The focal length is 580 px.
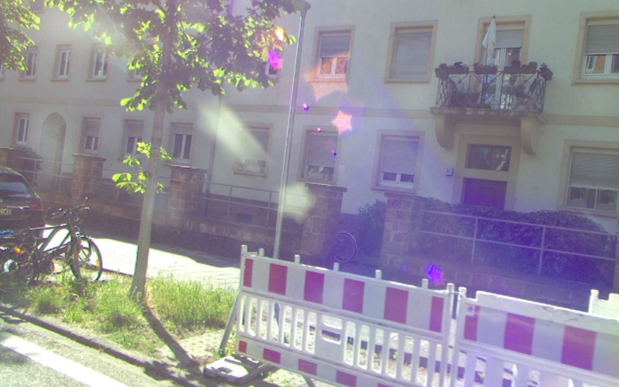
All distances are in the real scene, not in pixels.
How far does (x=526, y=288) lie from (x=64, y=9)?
7037 mm

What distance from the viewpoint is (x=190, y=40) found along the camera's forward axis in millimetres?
7906

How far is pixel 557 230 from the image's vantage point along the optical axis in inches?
329

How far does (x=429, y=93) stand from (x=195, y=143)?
9.19 metres

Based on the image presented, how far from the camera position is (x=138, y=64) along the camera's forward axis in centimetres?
790

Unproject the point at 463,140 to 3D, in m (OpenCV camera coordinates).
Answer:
(4.12, -1.35, 15.23)

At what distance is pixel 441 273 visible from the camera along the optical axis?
8.97m

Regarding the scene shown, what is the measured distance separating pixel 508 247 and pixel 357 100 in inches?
366

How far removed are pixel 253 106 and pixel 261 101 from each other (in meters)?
0.39

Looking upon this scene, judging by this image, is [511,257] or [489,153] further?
[489,153]

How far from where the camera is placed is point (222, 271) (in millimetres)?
9972

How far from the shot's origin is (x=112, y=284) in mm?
8035

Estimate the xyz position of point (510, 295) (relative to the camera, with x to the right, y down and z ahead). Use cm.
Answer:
(294, 144, 826)

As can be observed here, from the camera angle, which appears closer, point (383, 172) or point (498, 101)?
point (498, 101)

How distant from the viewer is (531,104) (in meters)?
13.5

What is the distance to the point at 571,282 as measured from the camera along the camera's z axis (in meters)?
8.00

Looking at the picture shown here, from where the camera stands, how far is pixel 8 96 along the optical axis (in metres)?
29.2

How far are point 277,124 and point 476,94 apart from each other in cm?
695

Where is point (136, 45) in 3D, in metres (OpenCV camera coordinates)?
(-2.06, -1.70, 7.25)

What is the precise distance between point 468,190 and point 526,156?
178cm

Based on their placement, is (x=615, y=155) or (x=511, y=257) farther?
(x=615, y=155)

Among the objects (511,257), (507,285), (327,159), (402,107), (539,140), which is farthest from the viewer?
(327,159)

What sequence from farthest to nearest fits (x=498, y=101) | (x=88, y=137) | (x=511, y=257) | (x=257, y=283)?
(x=88, y=137) → (x=498, y=101) → (x=511, y=257) → (x=257, y=283)
